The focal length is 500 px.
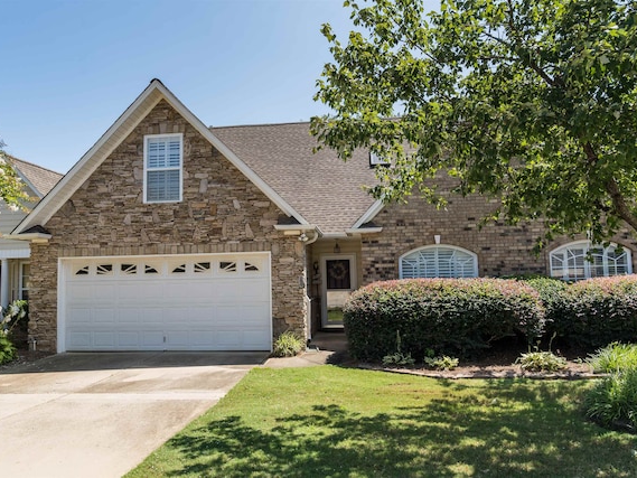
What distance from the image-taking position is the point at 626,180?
659 cm

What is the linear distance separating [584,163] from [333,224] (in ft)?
26.4

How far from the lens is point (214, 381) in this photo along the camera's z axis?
8794mm

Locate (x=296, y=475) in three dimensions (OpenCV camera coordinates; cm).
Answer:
(-21, 219, 460)

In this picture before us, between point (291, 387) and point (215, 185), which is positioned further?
point (215, 185)

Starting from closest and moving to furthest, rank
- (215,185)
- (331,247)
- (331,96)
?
(331,96) < (215,185) < (331,247)

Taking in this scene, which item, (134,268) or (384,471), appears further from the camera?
(134,268)

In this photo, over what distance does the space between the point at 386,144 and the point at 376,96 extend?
85 cm

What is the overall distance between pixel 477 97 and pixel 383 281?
6.16m

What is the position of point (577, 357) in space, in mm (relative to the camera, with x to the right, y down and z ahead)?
(4994, 2294, 9716)

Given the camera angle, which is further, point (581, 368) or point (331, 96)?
point (581, 368)

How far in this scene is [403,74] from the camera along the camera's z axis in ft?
23.0

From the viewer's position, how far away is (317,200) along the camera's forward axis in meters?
14.8

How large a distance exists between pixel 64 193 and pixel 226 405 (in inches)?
315

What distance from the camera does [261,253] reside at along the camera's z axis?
11908mm

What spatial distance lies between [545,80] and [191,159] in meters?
8.30

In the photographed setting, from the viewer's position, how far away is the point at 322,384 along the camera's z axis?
833 centimetres

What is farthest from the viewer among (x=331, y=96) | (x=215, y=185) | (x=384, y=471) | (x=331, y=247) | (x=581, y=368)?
(x=331, y=247)

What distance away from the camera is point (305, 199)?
48.9 feet

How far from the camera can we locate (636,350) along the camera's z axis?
8.40 m

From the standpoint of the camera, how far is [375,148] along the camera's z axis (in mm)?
7738

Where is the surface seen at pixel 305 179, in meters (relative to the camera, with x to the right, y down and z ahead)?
(-0.44, -1.91, 15.94)

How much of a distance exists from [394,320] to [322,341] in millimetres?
3997
